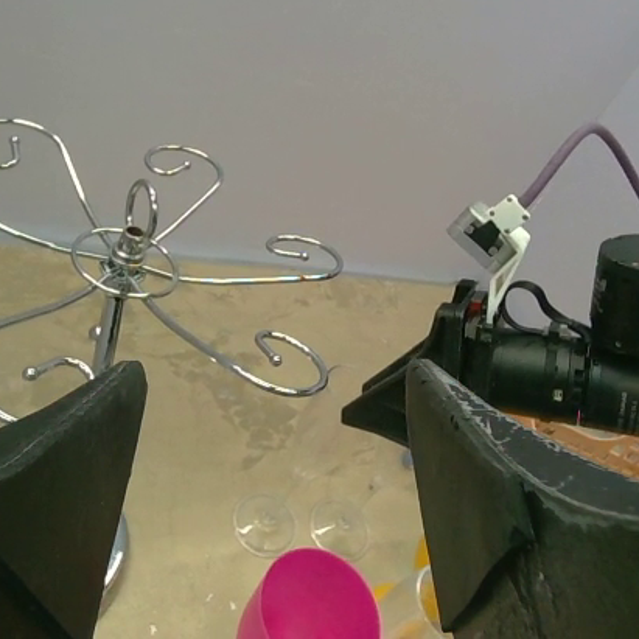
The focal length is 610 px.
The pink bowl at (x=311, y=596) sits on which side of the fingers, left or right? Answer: right
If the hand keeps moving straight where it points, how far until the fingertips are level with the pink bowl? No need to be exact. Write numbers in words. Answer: thirty-five millimetres
